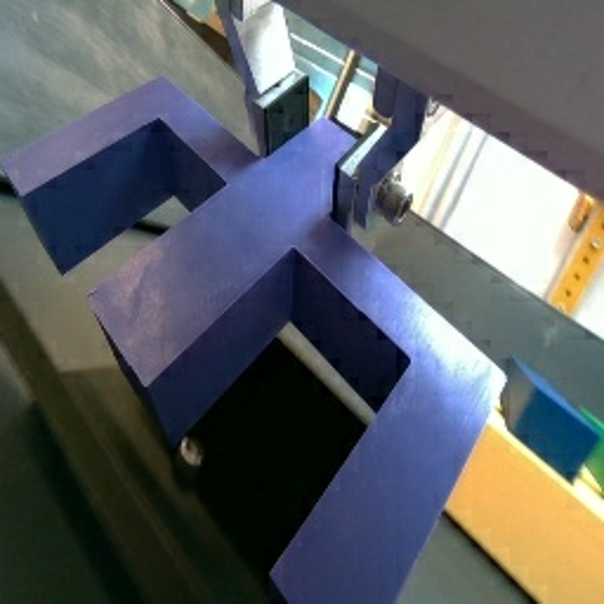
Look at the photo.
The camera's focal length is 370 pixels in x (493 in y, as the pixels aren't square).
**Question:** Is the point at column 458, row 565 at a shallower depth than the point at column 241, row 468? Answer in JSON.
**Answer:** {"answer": false}

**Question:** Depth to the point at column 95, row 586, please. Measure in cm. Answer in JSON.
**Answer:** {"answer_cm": 9.2}

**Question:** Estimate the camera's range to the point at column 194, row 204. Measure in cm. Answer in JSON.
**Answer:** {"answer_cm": 14.9}

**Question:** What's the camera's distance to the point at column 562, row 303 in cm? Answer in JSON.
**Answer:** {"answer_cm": 51.2}

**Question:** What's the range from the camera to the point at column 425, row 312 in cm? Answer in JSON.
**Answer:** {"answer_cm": 10.4}

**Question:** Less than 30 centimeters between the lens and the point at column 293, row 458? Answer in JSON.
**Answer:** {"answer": true}

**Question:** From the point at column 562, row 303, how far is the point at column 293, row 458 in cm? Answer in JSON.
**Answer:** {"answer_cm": 53.1}

